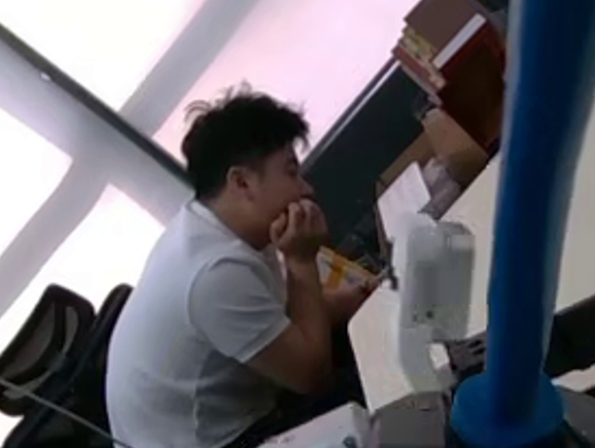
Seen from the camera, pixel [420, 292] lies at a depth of 0.32 meters.
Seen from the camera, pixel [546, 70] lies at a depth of 0.06 meters.
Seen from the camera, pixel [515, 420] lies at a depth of 0.08 meters.
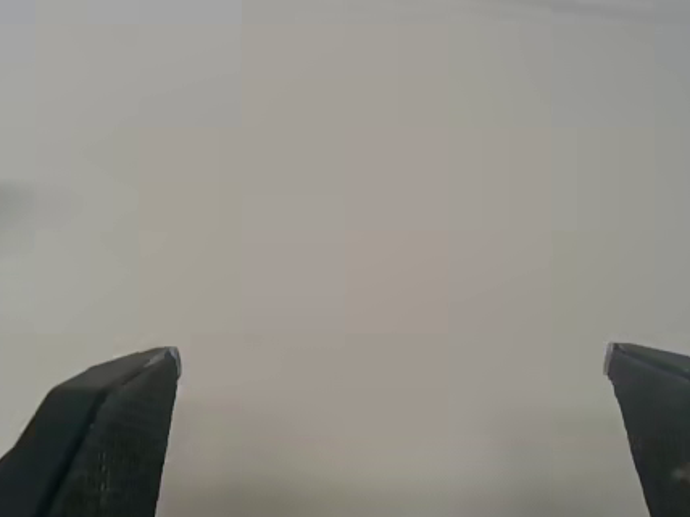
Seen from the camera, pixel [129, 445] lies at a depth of 0.08 meters.
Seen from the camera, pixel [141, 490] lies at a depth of 0.08 meters.
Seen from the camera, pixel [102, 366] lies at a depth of 0.09 meters.
